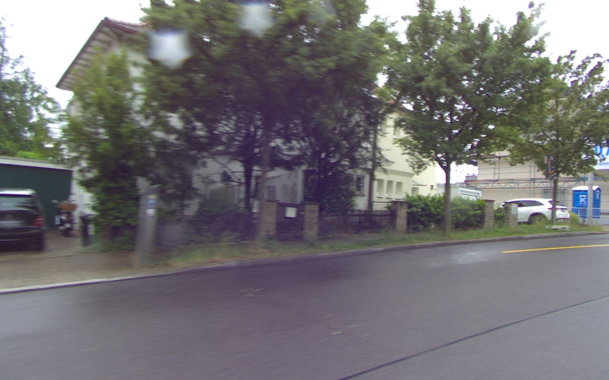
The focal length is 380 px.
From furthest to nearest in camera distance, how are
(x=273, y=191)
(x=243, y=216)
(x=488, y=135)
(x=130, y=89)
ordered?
(x=273, y=191) > (x=488, y=135) > (x=243, y=216) > (x=130, y=89)

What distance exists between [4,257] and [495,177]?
33305 millimetres

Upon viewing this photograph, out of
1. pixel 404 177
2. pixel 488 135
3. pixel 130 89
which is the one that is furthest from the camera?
pixel 404 177

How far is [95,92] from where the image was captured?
7.87 meters

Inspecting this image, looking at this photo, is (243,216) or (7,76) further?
(7,76)

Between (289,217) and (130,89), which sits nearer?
(130,89)

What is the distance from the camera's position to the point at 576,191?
25345mm

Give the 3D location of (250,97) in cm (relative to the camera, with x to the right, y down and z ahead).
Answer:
(-101, -166, 700)

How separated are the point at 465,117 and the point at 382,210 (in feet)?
17.0

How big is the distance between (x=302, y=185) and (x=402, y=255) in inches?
319

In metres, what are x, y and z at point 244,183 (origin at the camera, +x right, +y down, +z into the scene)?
(-2.02, -0.23, 12.56)

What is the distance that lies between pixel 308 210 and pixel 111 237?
6548 mm

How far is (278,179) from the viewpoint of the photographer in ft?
51.5

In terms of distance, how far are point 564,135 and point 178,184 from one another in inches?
600

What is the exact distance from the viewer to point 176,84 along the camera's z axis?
22.9ft

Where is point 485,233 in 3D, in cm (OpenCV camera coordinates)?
(568, 132, 1239)

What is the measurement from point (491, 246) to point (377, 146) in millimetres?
5478

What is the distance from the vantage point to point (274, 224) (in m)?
13.0

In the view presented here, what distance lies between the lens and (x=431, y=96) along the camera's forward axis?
12161 mm

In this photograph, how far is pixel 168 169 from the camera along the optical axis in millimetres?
10623

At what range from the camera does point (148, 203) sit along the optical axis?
26.7 feet

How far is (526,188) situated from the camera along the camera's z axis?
30958 mm

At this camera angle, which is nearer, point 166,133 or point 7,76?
point 166,133
